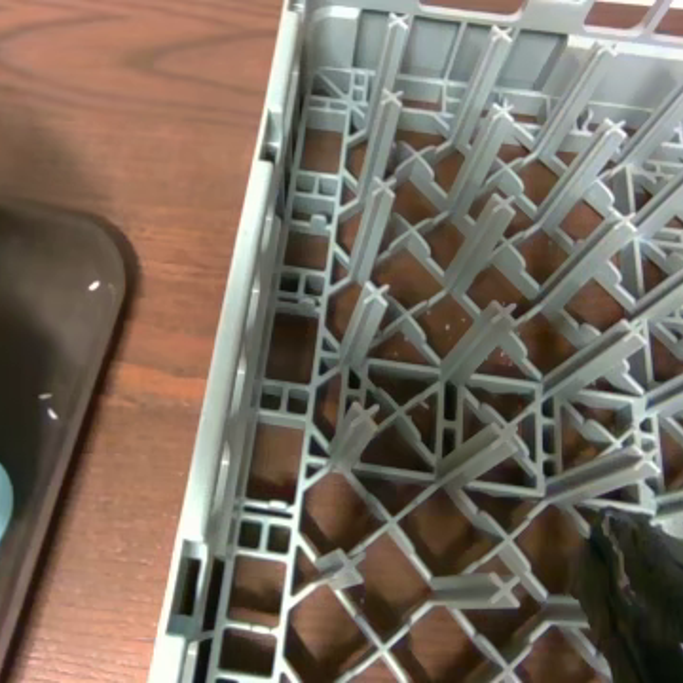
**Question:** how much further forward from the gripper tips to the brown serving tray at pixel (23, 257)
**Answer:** Something like 27.3cm.

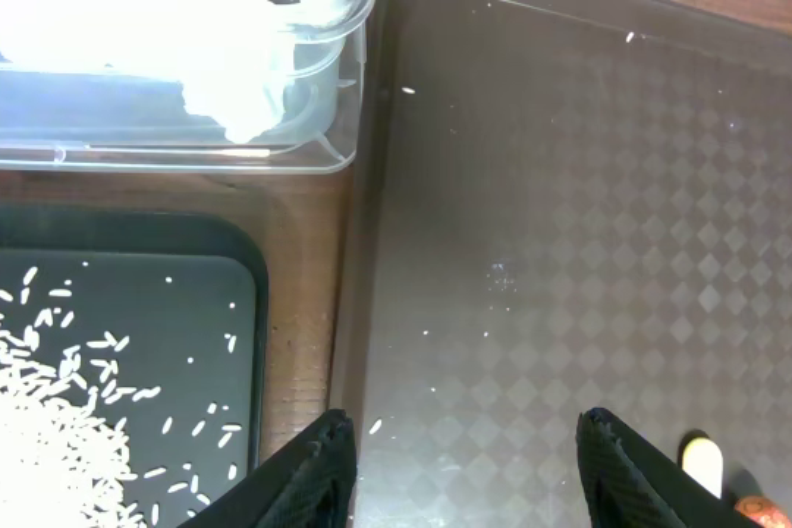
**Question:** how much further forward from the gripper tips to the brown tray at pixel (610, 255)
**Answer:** Something like 15.4cm.

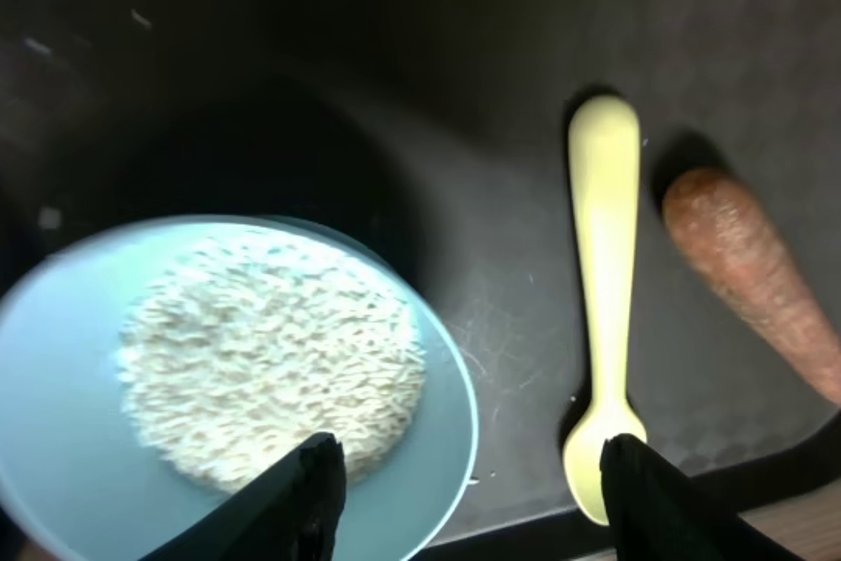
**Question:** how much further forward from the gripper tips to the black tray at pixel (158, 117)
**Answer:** Something like 7.4cm.

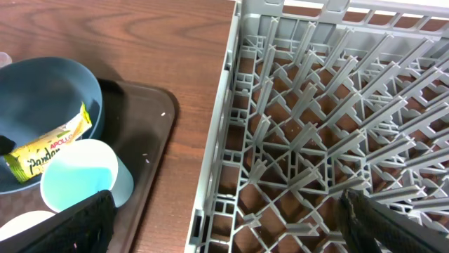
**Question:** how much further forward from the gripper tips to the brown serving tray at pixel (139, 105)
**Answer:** Something like 27.1cm.

